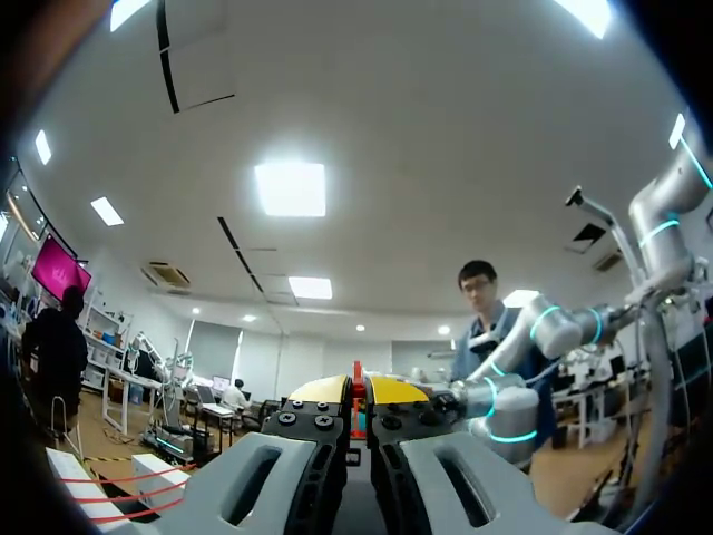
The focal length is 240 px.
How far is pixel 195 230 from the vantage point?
2.255 m

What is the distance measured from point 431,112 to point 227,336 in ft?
19.752

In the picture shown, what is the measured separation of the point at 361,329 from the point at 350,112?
13.249ft

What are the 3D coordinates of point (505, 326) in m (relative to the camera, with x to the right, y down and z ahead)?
(0.600, 0.210, 0.842)

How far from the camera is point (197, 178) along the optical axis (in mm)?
1659

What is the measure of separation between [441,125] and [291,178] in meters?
1.225

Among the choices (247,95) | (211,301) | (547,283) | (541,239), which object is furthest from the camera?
(211,301)

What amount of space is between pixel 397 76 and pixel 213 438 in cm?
394.5

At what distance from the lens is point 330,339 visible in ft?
17.165

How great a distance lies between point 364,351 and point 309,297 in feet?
7.235

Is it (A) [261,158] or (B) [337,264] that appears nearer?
(A) [261,158]

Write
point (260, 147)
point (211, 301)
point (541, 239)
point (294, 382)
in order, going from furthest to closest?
point (294, 382) → point (211, 301) → point (541, 239) → point (260, 147)

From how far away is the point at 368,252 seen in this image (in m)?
2.676

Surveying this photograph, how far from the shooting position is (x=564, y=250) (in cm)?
242.6

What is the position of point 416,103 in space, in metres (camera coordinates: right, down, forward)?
(0.354, -1.126, 1.208)

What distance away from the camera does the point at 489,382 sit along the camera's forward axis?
45.7 cm

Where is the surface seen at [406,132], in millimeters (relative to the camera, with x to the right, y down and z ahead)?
(311, -1010, 1418)

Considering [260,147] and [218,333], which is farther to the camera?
[218,333]

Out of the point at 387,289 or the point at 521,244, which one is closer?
the point at 521,244

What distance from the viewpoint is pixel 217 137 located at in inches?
52.97

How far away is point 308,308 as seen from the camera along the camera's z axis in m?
3.926

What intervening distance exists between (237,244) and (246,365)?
11.682 feet

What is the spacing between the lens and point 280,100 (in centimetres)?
117.9
